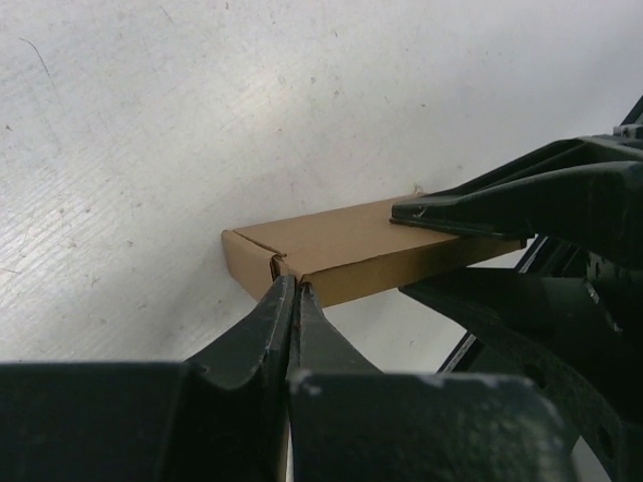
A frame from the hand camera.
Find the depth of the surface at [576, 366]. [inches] 5
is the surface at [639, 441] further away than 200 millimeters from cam no
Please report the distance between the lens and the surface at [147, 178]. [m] 0.21
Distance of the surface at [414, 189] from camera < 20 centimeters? no
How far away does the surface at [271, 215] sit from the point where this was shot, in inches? 10
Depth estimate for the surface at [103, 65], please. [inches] 8
